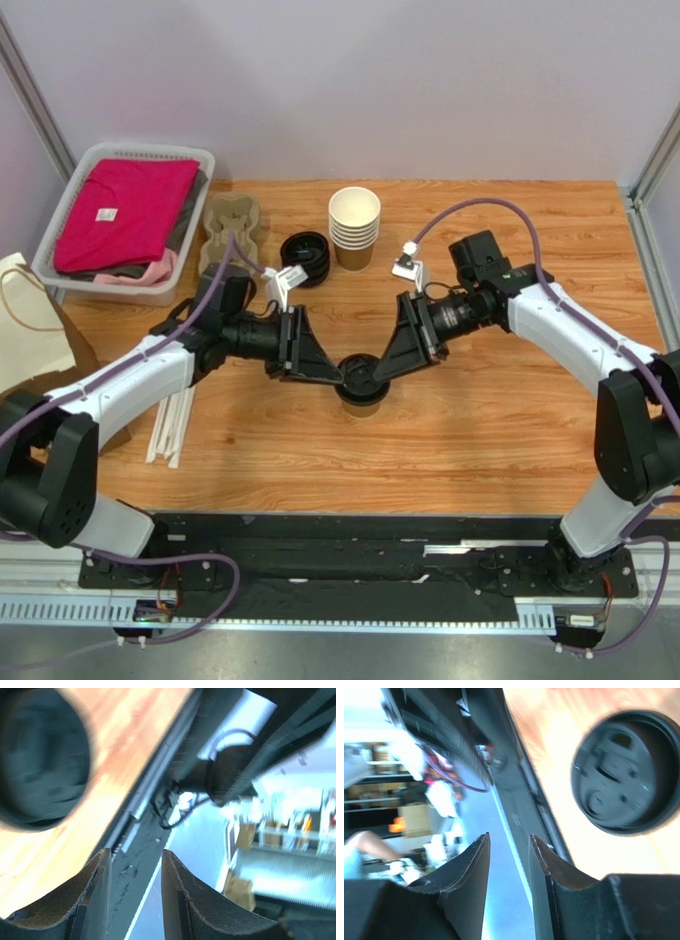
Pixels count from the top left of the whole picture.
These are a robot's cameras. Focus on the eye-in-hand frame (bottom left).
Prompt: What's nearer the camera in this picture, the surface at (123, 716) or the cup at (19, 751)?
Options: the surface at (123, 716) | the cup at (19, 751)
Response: the cup at (19, 751)

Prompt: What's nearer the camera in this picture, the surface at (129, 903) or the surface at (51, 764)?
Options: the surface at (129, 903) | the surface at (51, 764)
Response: the surface at (51, 764)

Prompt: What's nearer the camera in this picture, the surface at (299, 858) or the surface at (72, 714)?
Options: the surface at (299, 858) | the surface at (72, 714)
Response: the surface at (72, 714)

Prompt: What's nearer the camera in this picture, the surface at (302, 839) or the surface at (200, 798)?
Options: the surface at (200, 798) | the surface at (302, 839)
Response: the surface at (200, 798)

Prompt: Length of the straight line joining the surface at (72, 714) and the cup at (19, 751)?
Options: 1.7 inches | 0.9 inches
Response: 1.7 inches

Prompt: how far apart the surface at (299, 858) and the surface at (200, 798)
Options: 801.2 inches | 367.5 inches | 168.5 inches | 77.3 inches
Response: 168.5 inches

